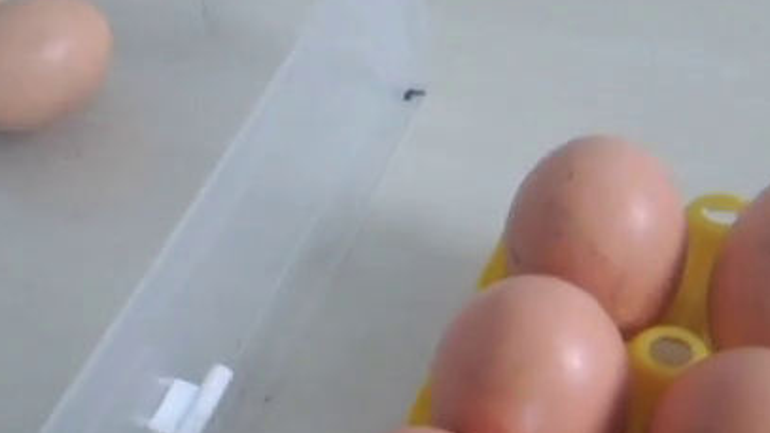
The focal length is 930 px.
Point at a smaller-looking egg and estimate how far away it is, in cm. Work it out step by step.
Location: (29, 61)
Edges: (2, 3), (56, 118)
Size in the image = √((56 − 2)² + (118 − 3)²) = 127 px
Real size ≈ 4.2 cm
Depth = focal length × real size ÷ size in the image = 930 × 4.2 ÷ 127 = 30.8 cm
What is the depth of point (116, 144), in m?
0.337
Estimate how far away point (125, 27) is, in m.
0.380
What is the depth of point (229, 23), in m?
0.376
